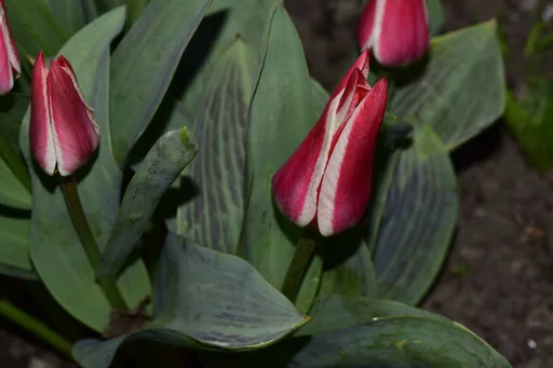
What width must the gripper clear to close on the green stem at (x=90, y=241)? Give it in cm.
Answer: 0.5
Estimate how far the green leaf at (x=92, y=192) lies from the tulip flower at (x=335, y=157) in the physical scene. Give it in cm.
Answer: 12.4
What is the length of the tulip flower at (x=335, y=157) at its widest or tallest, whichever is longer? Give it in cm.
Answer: 5.6
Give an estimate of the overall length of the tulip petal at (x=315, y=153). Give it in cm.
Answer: 5.4
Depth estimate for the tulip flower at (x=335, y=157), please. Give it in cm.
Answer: 47.4
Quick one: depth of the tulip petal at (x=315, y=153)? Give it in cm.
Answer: 48.0
